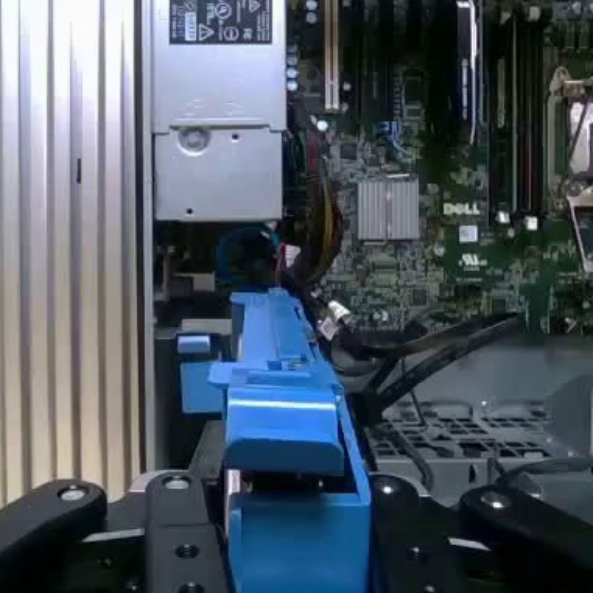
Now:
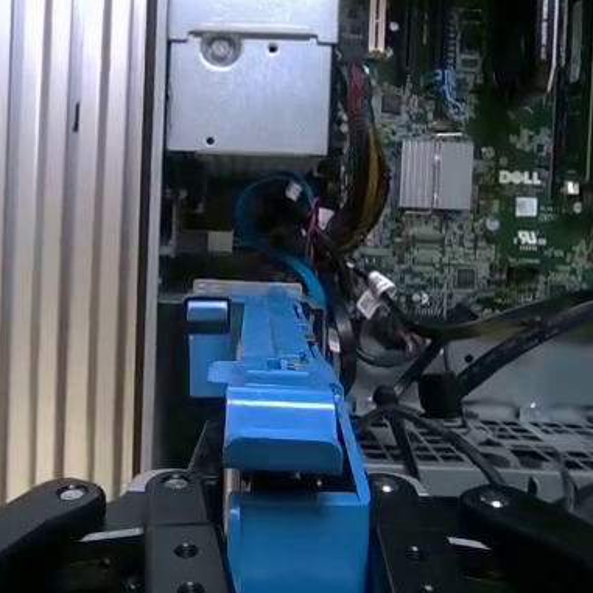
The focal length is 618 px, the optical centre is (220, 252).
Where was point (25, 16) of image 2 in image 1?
[31, 86]
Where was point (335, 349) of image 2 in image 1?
hidden
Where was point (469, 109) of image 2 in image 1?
[415, 152]
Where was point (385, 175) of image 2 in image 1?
[338, 220]
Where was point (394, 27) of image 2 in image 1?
[347, 86]
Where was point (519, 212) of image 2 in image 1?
[462, 238]
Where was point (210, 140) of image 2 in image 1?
[190, 211]
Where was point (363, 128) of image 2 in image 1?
[319, 182]
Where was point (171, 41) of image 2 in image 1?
[155, 133]
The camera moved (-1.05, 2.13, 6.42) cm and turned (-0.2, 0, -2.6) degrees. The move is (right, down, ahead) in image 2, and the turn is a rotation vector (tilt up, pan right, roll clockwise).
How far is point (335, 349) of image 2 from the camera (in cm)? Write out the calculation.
Match in image 1: hidden, so can't triangulate
Depth by eye ~ 28.2 cm
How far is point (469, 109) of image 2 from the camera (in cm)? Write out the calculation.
Match in image 1: (415, 152)
Lens distortion: small
Corrected for the turn = (415, 152) rotated by (0.2, 0, 2.6) degrees = (419, 159)
Parallax in x = 419 - 469 = -50 px
Pixels from centre = 419 - 220 = 199 px
Depth = (focal length * move right - pixels from centre * move ahead) / parallax = (618 * (-1.05) - 199 * 6.42) / (-50) = (-648.9 - 1277.58) / (-50) = -1926.48 / (-50) = 38.5 cm
